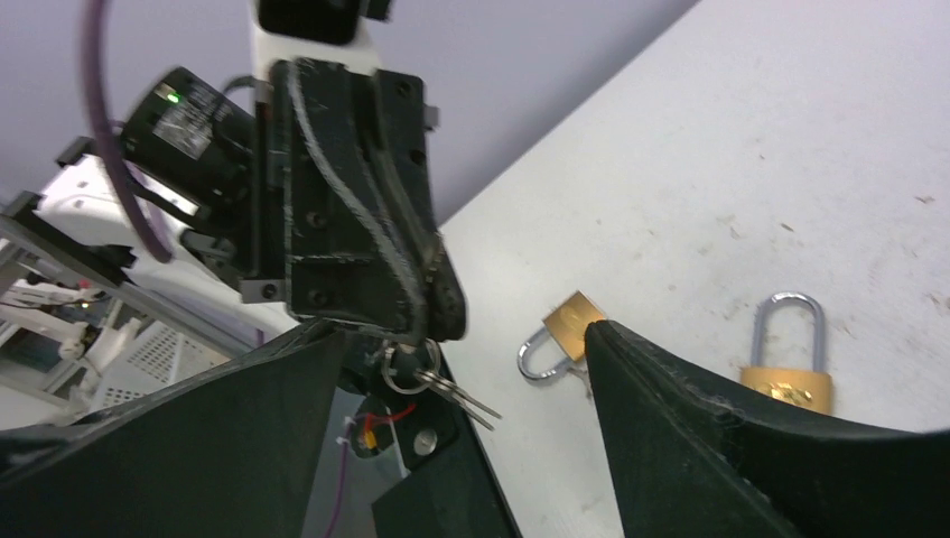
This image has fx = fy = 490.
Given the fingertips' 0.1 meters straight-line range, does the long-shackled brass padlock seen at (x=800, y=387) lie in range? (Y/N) N.
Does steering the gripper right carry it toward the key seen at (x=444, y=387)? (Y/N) N.
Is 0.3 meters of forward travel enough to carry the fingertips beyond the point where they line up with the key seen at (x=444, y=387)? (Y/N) Y.
